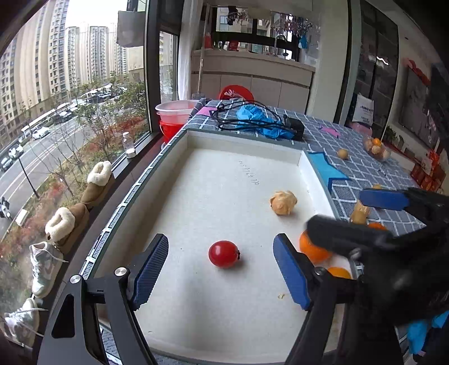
Counting sideways only, which of the red tomato at pixel (223, 252) or the large orange at pixel (315, 254) sits farther from the left side of the frame? Answer: The large orange.
Would a gripper moving from the red tomato at pixel (223, 252) to the large orange at pixel (315, 254) need to go rightward in the frame? Answer: Yes.
